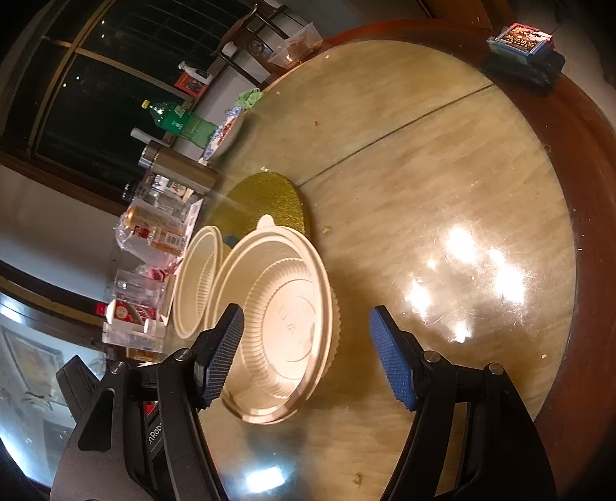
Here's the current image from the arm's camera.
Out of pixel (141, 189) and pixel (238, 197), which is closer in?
pixel (238, 197)
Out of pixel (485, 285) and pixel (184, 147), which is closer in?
pixel (485, 285)
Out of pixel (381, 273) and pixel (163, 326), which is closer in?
pixel (381, 273)
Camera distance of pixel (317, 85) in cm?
36.6
